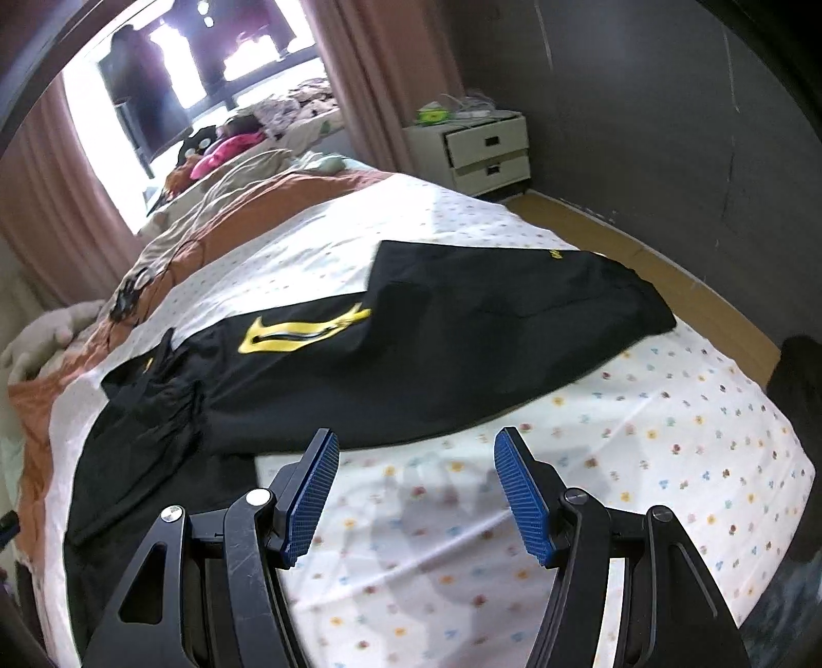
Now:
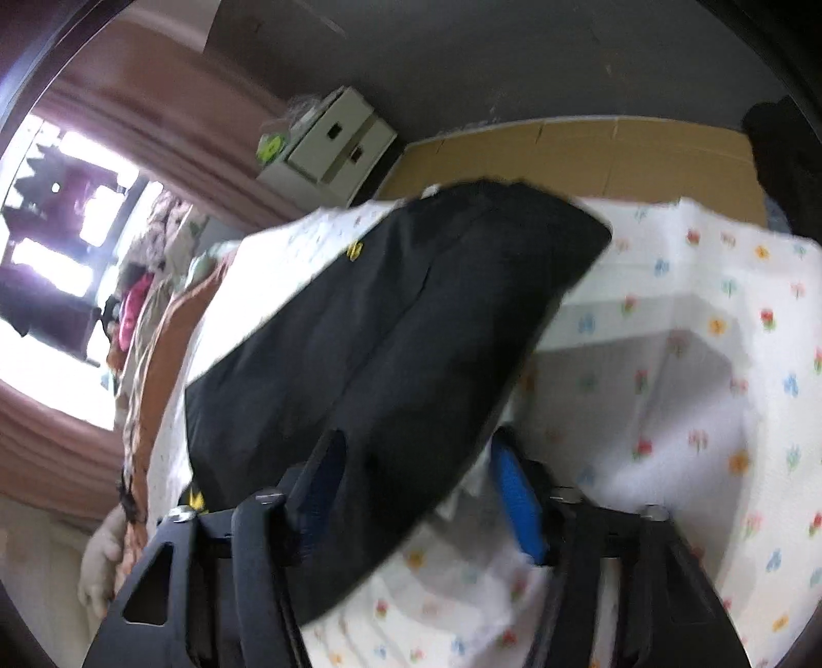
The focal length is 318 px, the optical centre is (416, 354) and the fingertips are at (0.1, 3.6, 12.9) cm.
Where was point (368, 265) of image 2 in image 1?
[562, 268]
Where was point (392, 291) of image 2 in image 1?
[573, 291]
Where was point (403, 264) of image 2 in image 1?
[588, 286]
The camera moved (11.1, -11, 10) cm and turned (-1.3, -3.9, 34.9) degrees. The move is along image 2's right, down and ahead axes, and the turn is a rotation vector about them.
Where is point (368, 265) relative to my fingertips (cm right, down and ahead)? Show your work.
Match in image 1: (562, 268)
Lens distortion: too large to triangulate
Estimated depth ≈ 15.4 cm
Right of the camera ≈ -2.4 cm
Down from the camera ≈ -4.5 cm
Offset = (right, down, depth) - fingertips = (-2.4, -4.5, 15.4) - (0.1, 3.6, 12.9) = (-2.5, -8.1, 2.5) cm
Between the fingers? no
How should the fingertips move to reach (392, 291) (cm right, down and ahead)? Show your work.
Match in image 1: (573, 291)
Lens distortion: too large to triangulate
Estimated depth ≈ 13.8 cm
Right of the camera = (x - centre x) × depth / focal length = (392 - 416) × 13.8 / 318 = -1.0 cm
Down from the camera = (y - centre y) × depth / focal length = (291 - 354) × 13.8 / 318 = -2.7 cm
Offset = (right, down, depth) - fingertips = (-1.0, -2.7, 13.8) - (0.1, 3.6, 12.9) = (-1.1, -6.3, 0.9) cm
Between the fingers? no
